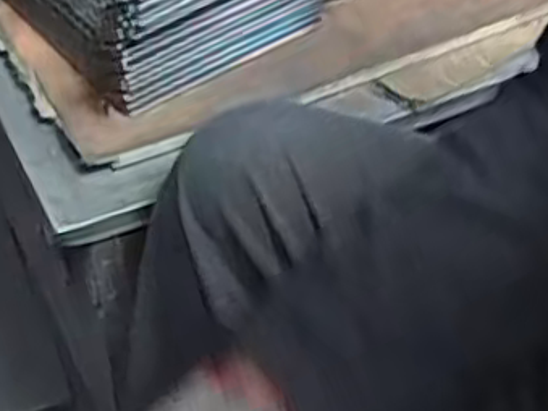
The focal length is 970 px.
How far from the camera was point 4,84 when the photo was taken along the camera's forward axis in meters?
0.719

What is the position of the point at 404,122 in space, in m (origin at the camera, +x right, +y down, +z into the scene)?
(0.097, -0.062, 0.731)

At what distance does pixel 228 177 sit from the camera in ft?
1.845

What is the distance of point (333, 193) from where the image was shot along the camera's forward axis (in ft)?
1.766

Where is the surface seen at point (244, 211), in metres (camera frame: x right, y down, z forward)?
(-0.017, 0.003, 0.556)

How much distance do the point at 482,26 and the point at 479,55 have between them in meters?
0.033

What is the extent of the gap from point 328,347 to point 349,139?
20.8 cm

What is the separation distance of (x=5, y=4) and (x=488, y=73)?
37.9cm

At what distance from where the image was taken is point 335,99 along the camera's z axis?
2.404 feet

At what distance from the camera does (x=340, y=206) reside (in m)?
0.533

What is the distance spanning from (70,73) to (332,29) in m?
0.211

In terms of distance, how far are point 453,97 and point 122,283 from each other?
0.935 feet

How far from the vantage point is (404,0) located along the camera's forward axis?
80.8cm

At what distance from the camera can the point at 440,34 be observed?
2.577ft

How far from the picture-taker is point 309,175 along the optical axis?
55.1 centimetres

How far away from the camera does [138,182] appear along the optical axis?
0.666 metres

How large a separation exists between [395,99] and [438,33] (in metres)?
0.087

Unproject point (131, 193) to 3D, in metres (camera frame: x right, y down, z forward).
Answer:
(-0.098, -0.008, 0.661)
